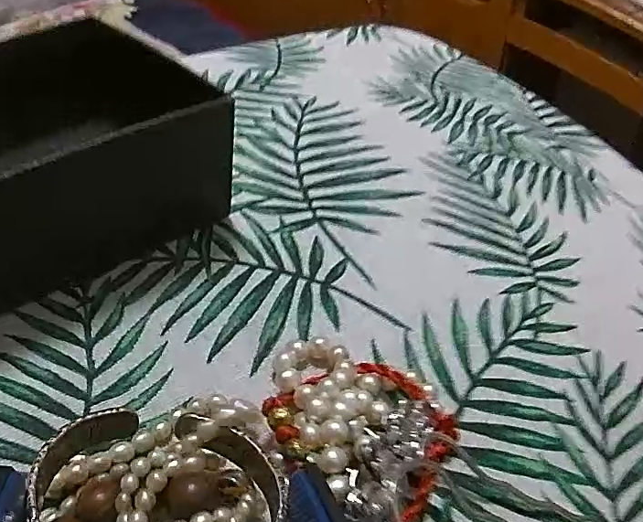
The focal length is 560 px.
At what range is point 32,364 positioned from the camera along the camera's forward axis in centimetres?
16.6

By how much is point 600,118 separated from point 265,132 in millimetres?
1320

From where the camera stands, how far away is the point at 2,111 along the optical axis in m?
0.242

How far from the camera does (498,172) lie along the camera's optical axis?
0.300 m

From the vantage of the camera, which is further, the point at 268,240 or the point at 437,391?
the point at 268,240

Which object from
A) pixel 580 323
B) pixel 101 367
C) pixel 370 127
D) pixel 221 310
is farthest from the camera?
pixel 370 127

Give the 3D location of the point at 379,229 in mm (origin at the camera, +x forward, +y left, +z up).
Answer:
(244, -25, 14)

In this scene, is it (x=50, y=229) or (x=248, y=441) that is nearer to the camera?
(x=248, y=441)

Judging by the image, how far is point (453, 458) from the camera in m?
0.168

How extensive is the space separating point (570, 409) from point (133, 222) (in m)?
0.176

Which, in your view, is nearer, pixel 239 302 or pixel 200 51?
pixel 239 302

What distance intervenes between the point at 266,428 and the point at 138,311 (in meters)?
0.073

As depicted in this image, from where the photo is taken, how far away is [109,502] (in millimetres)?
120

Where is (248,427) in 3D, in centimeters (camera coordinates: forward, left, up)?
(14.0, 1.8, -4.3)

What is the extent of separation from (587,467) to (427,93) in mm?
255

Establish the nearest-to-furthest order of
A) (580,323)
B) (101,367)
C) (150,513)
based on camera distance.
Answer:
(150,513) < (101,367) < (580,323)

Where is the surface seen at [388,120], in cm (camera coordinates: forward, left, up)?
(32.1, -4.2, 8.1)

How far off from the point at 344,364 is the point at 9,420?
0.107 meters

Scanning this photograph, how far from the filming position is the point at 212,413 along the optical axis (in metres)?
0.143

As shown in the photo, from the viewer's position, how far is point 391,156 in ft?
0.953

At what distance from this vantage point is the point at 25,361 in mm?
166

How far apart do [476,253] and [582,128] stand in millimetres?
202

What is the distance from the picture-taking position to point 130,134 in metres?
0.173
